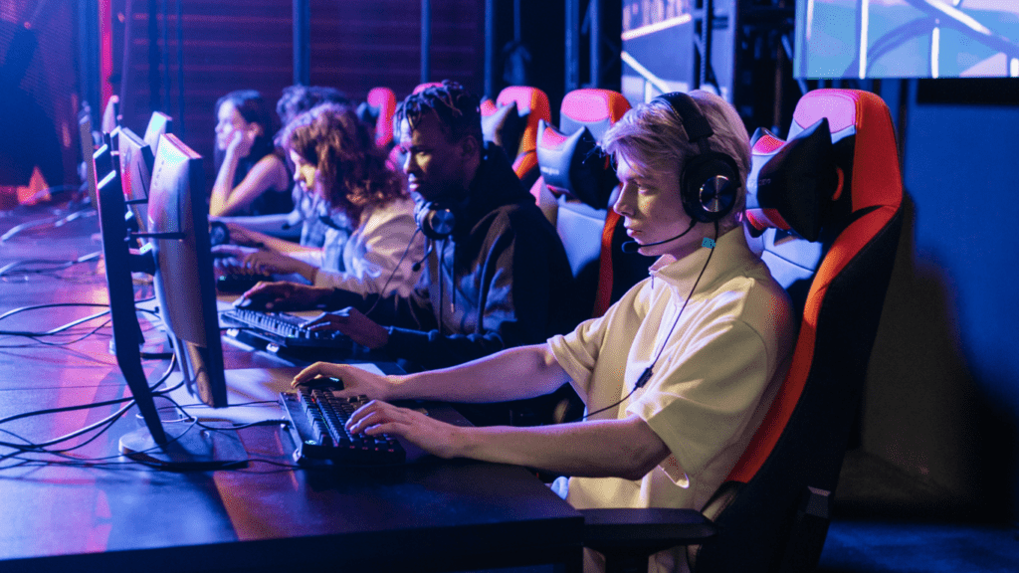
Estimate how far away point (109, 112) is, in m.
2.367
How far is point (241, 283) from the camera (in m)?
2.352
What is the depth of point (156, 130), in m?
1.959
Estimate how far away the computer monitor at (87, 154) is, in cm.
263.1
